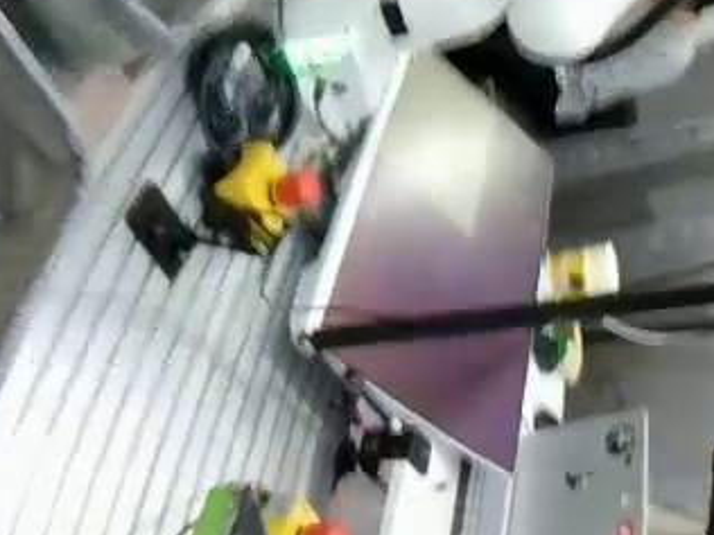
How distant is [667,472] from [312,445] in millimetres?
2202

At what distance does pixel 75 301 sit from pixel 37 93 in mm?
317

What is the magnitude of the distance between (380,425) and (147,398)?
319 mm

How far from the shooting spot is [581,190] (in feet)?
11.433

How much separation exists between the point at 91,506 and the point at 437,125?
74.5cm

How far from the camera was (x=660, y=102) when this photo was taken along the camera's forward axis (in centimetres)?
352.5

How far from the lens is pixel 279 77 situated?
3.027 ft

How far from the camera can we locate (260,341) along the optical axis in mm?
882

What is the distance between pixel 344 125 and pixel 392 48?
0.447 feet

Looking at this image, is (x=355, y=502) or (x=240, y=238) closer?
(x=240, y=238)

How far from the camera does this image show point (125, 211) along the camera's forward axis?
0.723m

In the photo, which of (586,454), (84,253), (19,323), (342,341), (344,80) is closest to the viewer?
(19,323)

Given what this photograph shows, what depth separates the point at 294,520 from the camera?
79.4 cm

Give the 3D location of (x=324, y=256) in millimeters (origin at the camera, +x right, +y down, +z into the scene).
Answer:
(-38, -13, 942)

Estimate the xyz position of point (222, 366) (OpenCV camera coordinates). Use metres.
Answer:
(-0.137, 0.100, 0.818)

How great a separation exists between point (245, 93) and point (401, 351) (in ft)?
1.117

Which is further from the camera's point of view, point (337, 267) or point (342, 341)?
point (337, 267)

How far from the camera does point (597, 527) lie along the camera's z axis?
1.080m

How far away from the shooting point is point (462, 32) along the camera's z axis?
0.900 meters

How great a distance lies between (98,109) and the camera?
512 millimetres

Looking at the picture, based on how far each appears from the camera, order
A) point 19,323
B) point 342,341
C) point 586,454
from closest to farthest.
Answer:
point 19,323
point 342,341
point 586,454

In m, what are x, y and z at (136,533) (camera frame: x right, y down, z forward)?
(-0.195, 0.229, 0.671)
